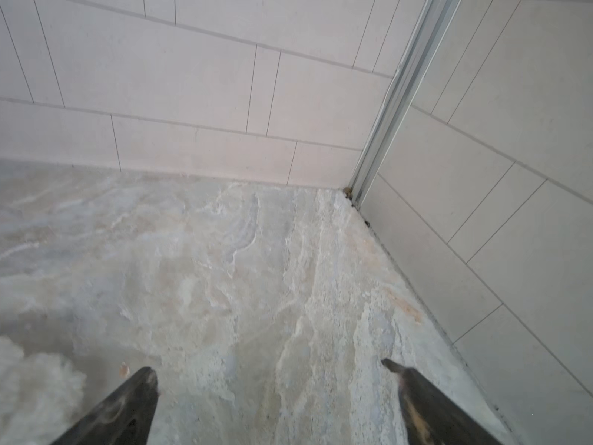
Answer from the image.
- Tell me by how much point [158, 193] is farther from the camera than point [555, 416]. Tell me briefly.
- It's 10.2 centimeters deeper.
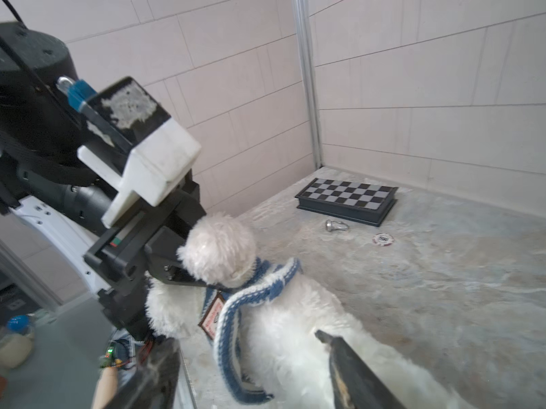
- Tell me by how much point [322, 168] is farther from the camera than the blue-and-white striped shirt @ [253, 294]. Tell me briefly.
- It's 79.9 centimeters deeper.
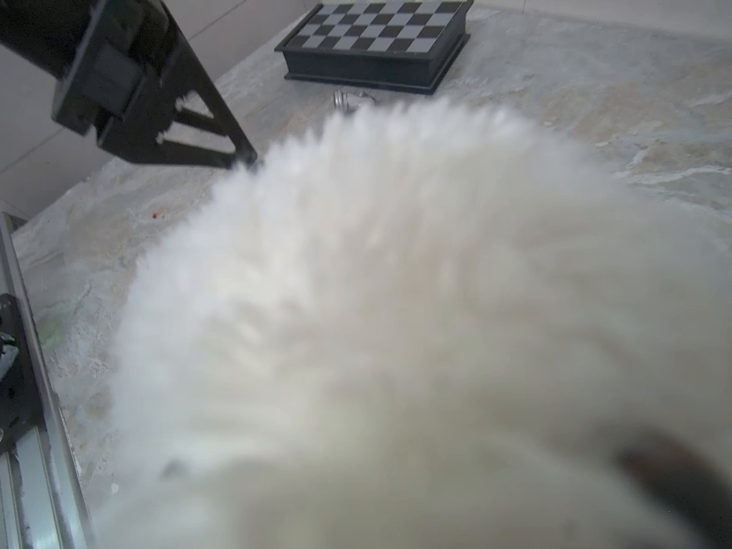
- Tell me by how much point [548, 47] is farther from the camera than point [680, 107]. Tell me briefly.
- It's 8.6 centimeters deeper.
